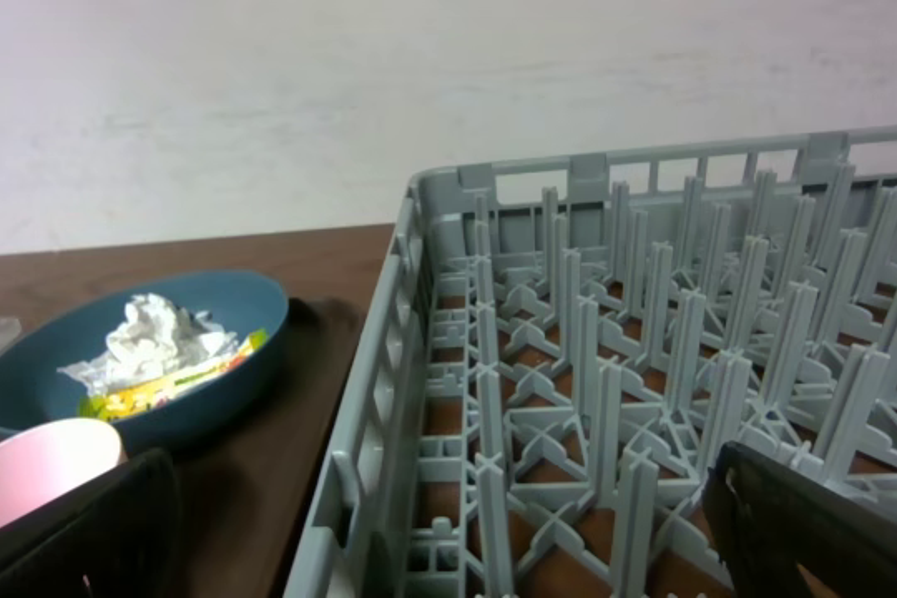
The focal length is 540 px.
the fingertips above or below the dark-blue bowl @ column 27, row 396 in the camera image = below
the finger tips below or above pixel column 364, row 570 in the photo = above
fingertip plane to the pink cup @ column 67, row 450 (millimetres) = 116
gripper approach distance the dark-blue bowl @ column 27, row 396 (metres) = 0.226
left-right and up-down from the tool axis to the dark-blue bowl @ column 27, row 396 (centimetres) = left by 27.5, down by 14.0
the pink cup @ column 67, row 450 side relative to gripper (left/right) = left
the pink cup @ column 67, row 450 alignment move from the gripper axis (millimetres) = left by 165, down by 91
